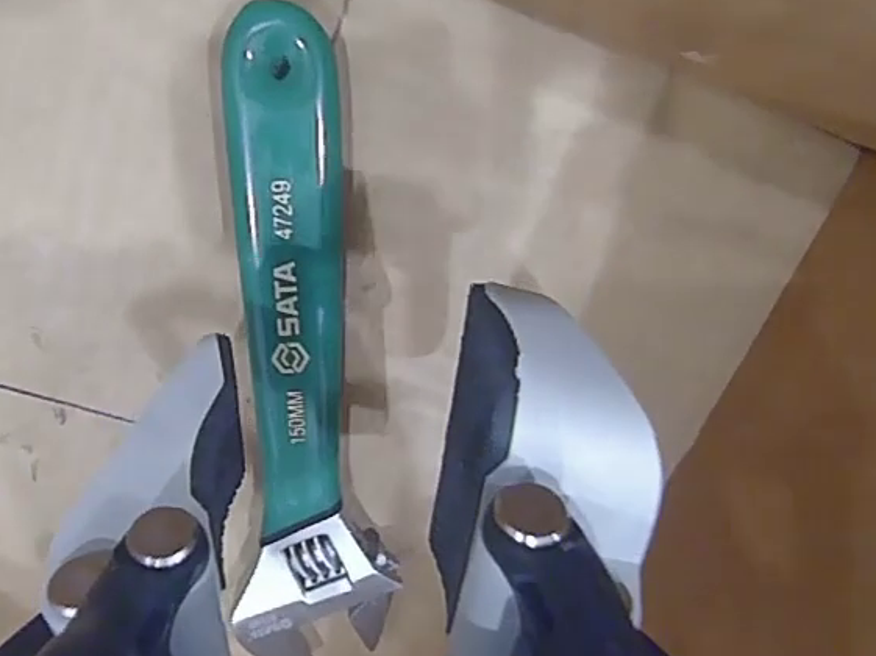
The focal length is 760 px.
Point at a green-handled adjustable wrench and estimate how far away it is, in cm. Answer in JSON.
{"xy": [325, 563], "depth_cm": 17.5}
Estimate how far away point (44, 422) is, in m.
0.170
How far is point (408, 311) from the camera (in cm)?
16.1
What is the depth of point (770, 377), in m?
0.161
